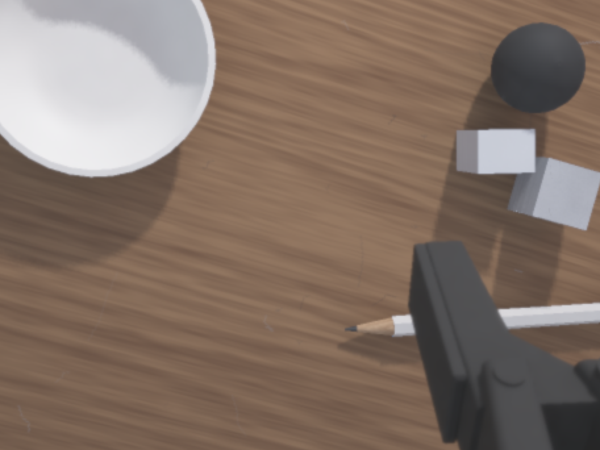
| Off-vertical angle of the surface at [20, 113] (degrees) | 43° |
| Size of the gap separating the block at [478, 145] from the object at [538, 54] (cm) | 0.8 cm |
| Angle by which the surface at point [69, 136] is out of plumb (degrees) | 53° |
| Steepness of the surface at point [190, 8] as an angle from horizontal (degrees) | 58° |
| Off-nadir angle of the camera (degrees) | 10° |
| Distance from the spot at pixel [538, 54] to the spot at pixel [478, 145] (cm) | 4.8 cm |
